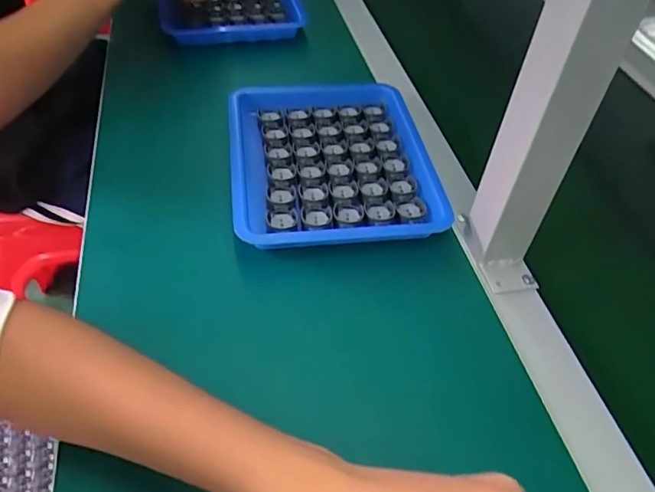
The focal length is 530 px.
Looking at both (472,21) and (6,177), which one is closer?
(6,177)

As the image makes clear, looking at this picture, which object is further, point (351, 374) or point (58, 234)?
point (58, 234)

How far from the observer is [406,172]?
0.483m

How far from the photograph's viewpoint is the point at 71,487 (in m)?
0.283

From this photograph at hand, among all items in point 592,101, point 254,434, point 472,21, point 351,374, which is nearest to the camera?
point 254,434

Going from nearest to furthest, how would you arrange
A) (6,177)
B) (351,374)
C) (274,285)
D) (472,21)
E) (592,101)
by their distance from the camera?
(592,101), (274,285), (351,374), (6,177), (472,21)

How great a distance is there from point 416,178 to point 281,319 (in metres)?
0.178

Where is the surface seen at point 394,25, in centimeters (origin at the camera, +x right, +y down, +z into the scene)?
(12.0, -39.4, 94.9)

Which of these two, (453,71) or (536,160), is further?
(453,71)

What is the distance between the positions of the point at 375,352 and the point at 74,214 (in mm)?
449

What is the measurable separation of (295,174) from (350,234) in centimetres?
9.3

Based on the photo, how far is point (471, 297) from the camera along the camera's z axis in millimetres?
469

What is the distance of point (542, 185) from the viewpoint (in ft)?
1.208

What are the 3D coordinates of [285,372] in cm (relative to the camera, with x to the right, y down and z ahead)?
(-4.4, 13.0, 54.6)

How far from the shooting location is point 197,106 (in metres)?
0.684

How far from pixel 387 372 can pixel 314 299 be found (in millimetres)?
117

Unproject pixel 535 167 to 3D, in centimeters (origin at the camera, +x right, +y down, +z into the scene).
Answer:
(13.9, -5.2, 35.5)

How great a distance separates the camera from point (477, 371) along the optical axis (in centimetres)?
50.8

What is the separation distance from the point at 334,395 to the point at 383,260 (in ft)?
0.587

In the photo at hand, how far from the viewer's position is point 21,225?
749 mm

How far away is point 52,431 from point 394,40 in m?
0.820

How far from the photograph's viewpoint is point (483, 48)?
1.081m

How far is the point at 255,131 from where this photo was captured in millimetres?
533
